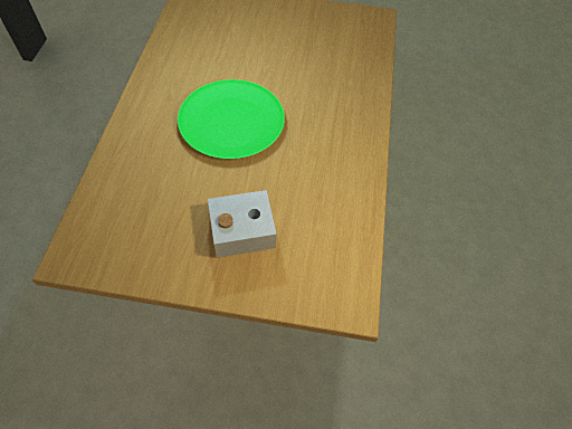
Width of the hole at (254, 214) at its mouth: 2.7 cm
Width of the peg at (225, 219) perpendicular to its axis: 3.2 cm
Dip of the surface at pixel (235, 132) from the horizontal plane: 0°
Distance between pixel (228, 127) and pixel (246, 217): 32.2 cm
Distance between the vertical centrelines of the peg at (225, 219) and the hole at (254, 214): 6.4 cm
